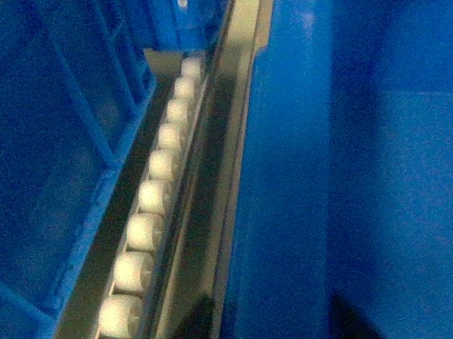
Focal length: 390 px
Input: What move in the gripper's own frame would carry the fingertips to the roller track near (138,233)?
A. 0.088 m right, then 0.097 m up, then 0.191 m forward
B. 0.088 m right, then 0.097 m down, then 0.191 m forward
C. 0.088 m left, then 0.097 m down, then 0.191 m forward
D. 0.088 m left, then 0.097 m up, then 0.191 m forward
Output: C. 0.088 m left, then 0.097 m down, then 0.191 m forward
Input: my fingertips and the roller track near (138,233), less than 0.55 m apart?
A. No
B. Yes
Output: B. Yes
